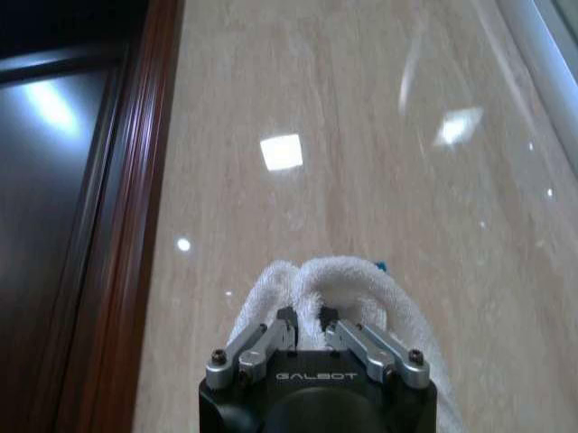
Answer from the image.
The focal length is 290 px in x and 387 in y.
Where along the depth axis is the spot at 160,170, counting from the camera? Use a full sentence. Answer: Seen from the camera, the spot at 160,170 lies at a depth of 0.395 meters.
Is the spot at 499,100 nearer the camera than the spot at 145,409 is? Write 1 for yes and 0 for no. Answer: 0
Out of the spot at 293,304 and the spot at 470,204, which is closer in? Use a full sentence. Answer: In the depth comparison of the spot at 293,304 and the spot at 470,204, the closer one is the spot at 293,304.
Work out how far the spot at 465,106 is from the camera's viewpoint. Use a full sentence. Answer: The estimated depth of the spot at 465,106 from the camera is 0.385 meters.
